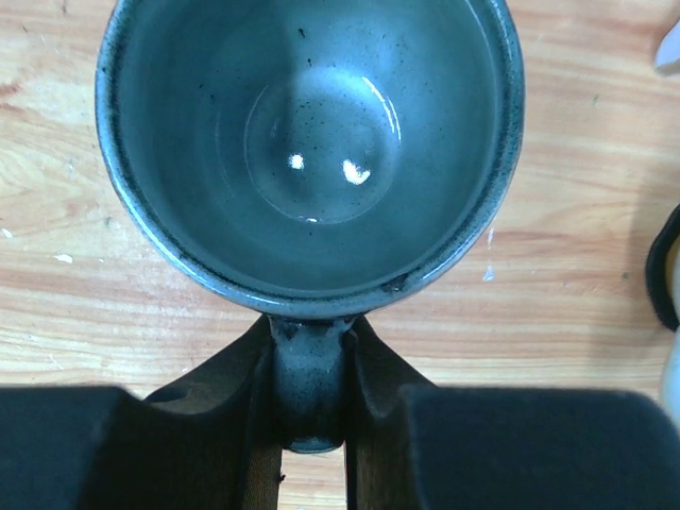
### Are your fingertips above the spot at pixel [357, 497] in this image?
yes

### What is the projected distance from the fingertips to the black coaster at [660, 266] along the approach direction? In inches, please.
1.9

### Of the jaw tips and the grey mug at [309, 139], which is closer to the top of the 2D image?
the grey mug at [309, 139]

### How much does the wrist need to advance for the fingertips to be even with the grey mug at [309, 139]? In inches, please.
1.0

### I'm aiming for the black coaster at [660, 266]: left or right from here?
right

